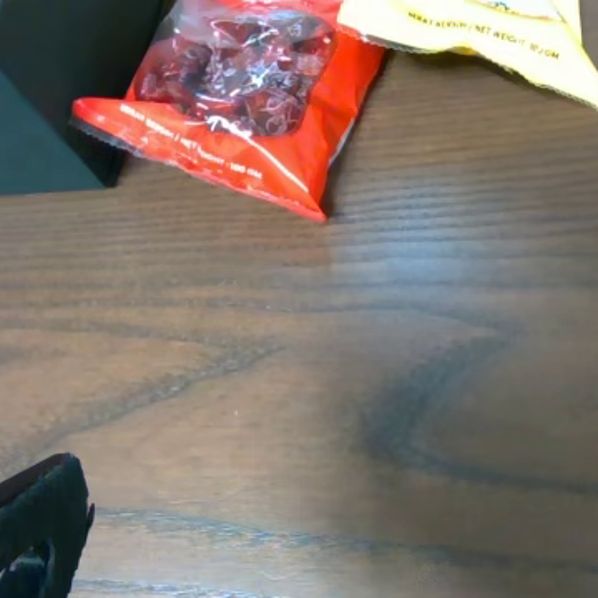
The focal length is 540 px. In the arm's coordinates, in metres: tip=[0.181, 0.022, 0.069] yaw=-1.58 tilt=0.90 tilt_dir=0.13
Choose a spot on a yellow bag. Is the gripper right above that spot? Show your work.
Yellow bag: pixel (522, 32)
Where the gripper would land: (383, 524)
Error right in the image ≈ 0.061 m
Error up in the image ≈ 0.175 m
Image right, in the arm's axes = (cos(yaw), sin(yaw)) = (cos(-1.58), sin(-1.58)) = (-0.009, -1.000)
Image up, in the arm's axes = (-sin(yaw), cos(yaw)) = (1.000, -0.009)
Move = error right × image right + error up × image up = 0.061 × (-0.009, -1.000) + 0.175 × (1.000, -0.009) = (0.174, -0.063) m
Target = tip + move = (0.181, 0.022) + (0.174, -0.063) = (0.355, -0.041) m
Distance to move = √(0.174² + (-0.063)²) = 0.185 m
Lined up (within 0.02 m)? 0.185 ≥ 0.02, so no
